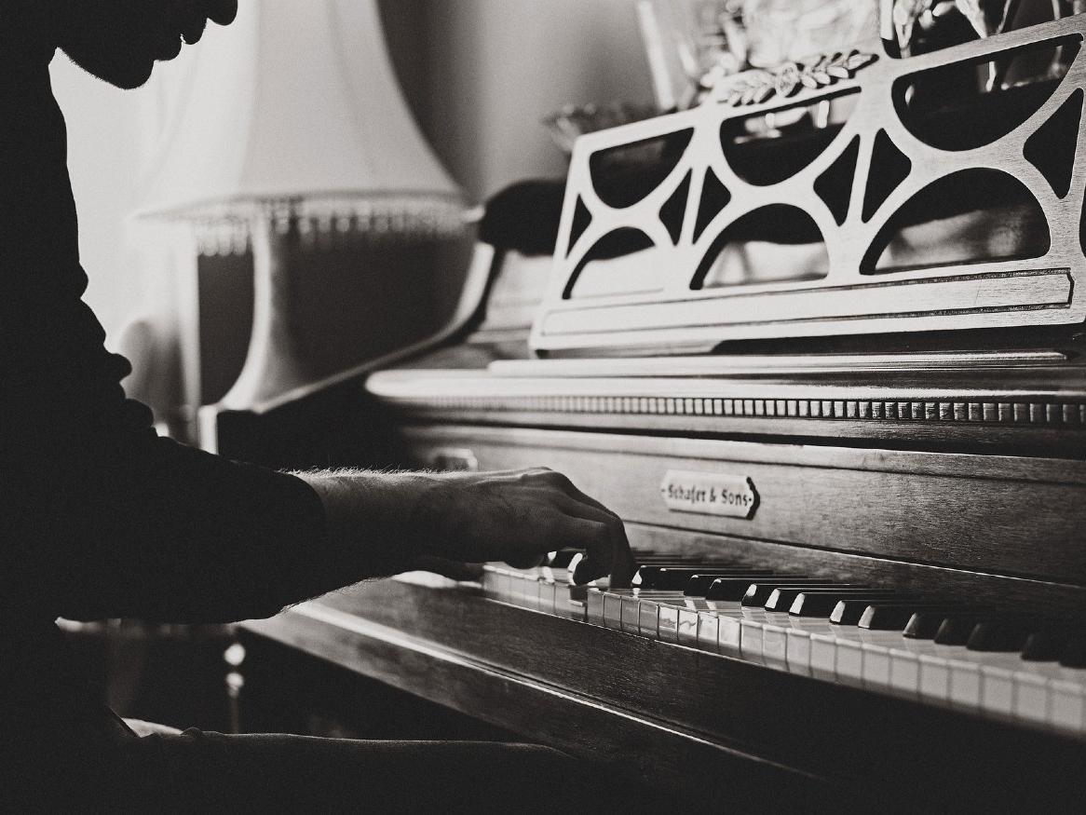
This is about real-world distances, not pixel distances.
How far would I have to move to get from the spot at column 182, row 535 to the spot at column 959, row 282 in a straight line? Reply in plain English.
Straight line: 0.67 m.
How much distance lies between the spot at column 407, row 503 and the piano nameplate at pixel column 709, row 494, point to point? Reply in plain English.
~0.32 m
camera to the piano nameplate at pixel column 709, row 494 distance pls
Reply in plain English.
Close to 1.61 m.
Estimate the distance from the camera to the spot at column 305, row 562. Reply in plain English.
About 1.38 m from the camera.
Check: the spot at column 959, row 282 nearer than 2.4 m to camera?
Yep
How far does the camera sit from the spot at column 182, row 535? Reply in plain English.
Depth: 1.34 m.
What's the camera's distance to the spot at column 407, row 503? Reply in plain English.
Estimated at 1.43 m.
